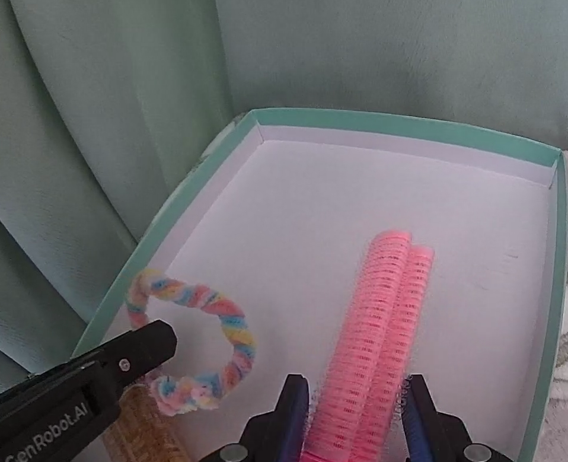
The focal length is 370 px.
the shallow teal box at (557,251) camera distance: 14.3 centimetres.
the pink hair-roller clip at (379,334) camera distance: 10.9 centimetres.
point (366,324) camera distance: 11.2 centimetres.
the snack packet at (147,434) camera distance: 14.4 centimetres.
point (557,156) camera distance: 17.3 centimetres.
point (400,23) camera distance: 20.0 centimetres.
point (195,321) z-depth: 20.7 centimetres.
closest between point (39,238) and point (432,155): Point (39,238).
